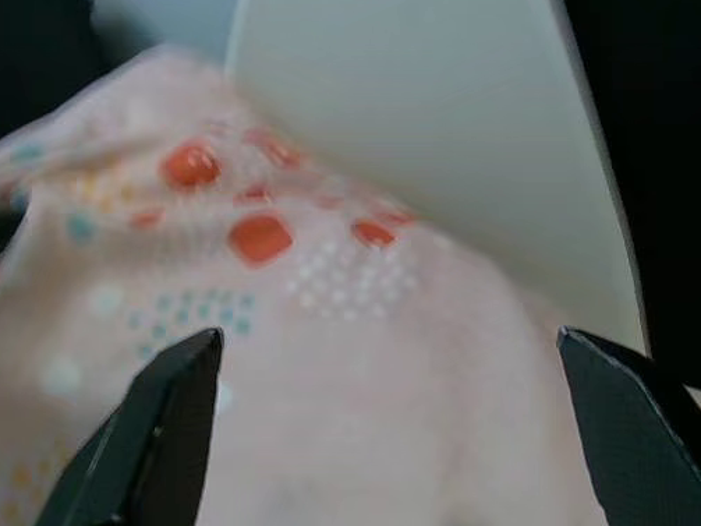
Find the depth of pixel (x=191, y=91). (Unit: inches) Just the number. 16.3
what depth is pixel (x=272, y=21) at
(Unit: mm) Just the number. 435
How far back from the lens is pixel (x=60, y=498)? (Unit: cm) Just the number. 6.8
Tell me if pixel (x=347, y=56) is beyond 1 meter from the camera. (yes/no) no
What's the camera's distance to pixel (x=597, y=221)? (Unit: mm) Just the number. 352
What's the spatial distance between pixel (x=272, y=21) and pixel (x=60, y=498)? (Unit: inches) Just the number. 16.7
